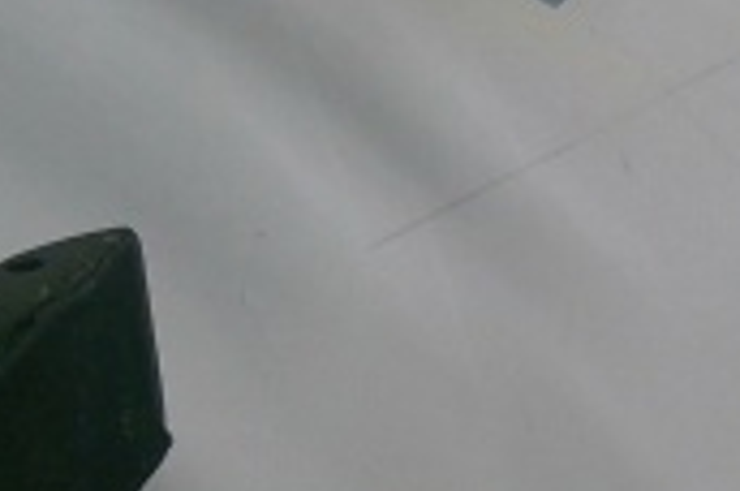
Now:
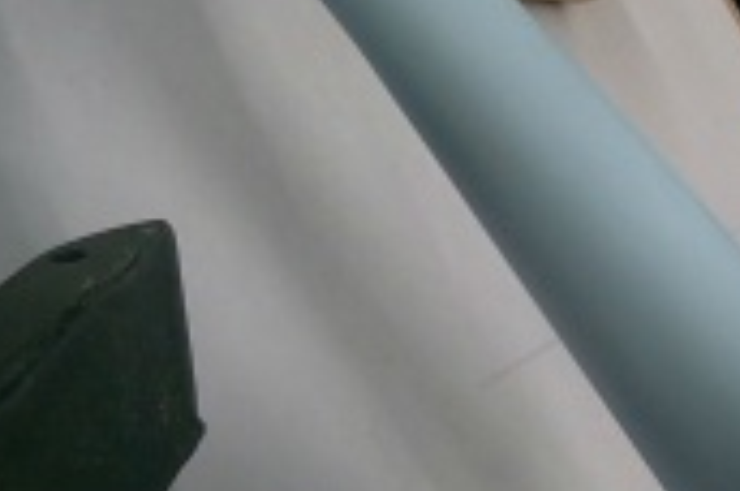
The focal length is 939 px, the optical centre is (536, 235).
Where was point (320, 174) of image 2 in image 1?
[166, 89]
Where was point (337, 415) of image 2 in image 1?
[202, 289]
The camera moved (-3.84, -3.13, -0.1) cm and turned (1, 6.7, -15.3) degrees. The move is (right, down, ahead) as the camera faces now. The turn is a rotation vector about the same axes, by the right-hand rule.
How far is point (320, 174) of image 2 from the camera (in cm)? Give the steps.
Same point in image 1: (166, 89)
Lens distortion: small
With the camera's turn undone = (166, 89) rotated by (-1, -6.7, 15.3) degrees = (89, -14)
Disparity in x = 89 - 320 = -231 px
Pixels from centre = 89 - 536 = -447 px
Depth = (focal length * move right - pixels from centre * move ahead) / disparity = (939 * (-3.84) - (-447) * (-0.1)) / (-231) = (-3605.76 - 44.7) / (-231) = -3650.46 / (-231) = 15.8 cm
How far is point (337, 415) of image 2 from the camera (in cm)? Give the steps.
Same point in image 1: (202, 289)
Lens distortion: small
With the camera's turn undone = (202, 289) rotated by (-1, -6.7, 15.3) degrees = (69, 199)
Disparity in x = 69 - 337 = -268 px
Pixels from centre = 69 - 536 = -467 px
Depth = (focal length * move right - pixels from centre * move ahead) / disparity = (939 * (-3.84) - (-467) * (-0.1)) / (-268) = (-3605.76 - 46.7) / (-268) = -3652.46 / (-268) = 13.6 cm
